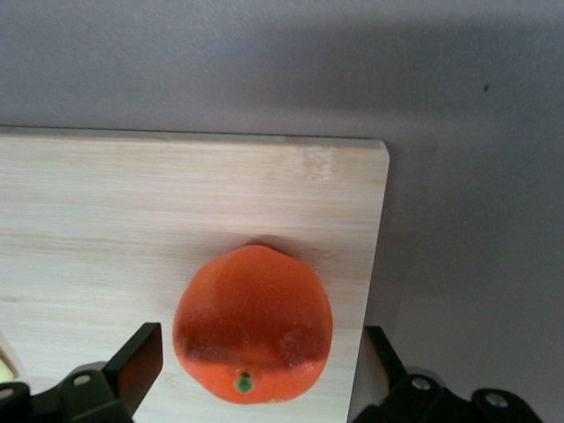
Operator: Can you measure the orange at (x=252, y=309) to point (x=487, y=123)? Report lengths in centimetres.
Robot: 13.4
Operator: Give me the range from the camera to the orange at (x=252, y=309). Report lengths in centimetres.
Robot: 13.6
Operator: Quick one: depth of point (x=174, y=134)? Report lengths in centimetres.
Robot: 16.5
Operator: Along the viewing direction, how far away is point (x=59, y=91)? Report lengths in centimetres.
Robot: 16.4
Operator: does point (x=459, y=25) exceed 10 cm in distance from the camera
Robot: Yes
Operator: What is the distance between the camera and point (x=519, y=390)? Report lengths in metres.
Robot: 0.237
